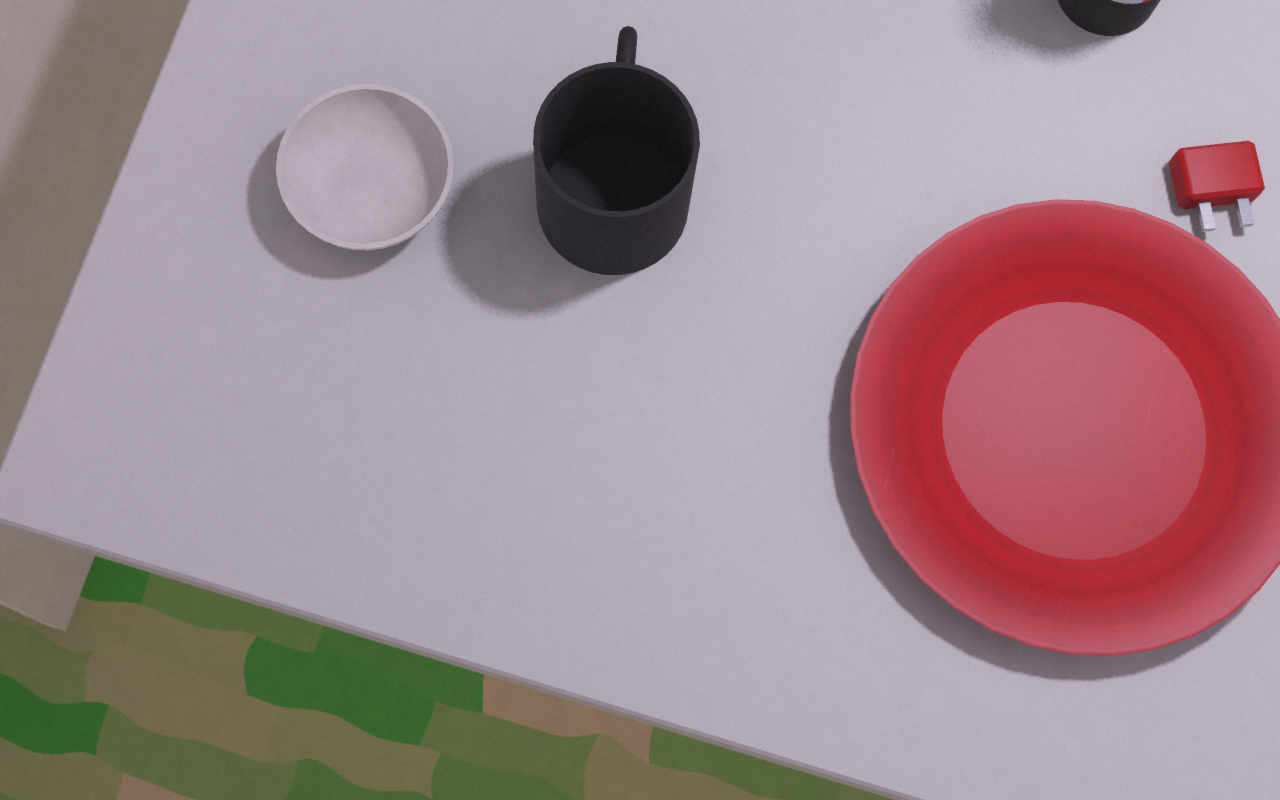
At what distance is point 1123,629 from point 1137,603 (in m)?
0.02

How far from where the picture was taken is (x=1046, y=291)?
98.3 cm

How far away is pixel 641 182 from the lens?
993mm

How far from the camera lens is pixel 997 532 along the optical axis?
0.95 m

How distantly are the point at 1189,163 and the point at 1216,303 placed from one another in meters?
0.08

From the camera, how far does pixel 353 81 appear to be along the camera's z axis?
100.6 cm

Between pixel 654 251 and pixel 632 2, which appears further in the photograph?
pixel 632 2

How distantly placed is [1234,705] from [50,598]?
3.635 ft

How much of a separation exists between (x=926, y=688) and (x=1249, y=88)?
1.305 ft

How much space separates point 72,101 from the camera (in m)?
1.36

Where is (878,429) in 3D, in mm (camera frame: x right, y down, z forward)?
(127, 16, 947)

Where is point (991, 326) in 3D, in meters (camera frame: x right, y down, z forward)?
(0.193, -0.040, 0.978)

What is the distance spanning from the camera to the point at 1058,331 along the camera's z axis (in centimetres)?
97.9

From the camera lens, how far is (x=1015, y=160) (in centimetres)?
100.8

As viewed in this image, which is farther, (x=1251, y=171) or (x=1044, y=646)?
(x=1251, y=171)

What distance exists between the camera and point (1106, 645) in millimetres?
917
